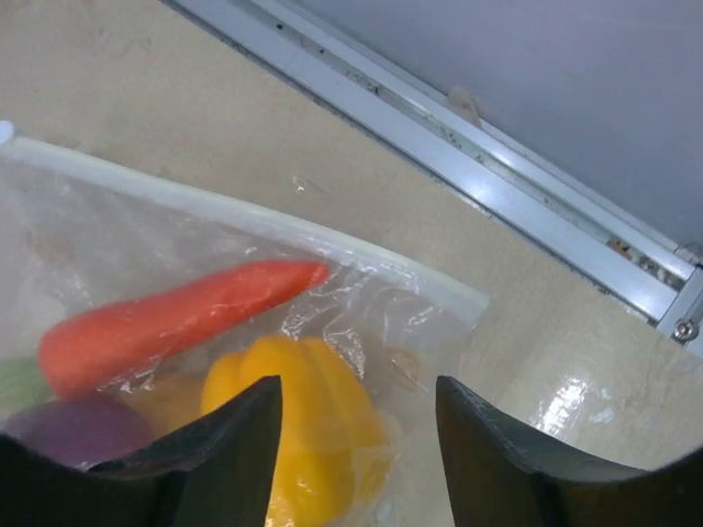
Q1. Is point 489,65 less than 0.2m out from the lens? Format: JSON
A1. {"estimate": false}

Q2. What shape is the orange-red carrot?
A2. Long and tapered

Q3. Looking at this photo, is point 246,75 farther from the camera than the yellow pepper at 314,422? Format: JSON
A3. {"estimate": true}

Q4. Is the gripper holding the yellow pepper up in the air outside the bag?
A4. No, the yellow pepper is inside the clear bag.

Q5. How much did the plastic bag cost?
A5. Can't tell from the photo.

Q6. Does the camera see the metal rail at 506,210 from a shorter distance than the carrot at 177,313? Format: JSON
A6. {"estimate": false}

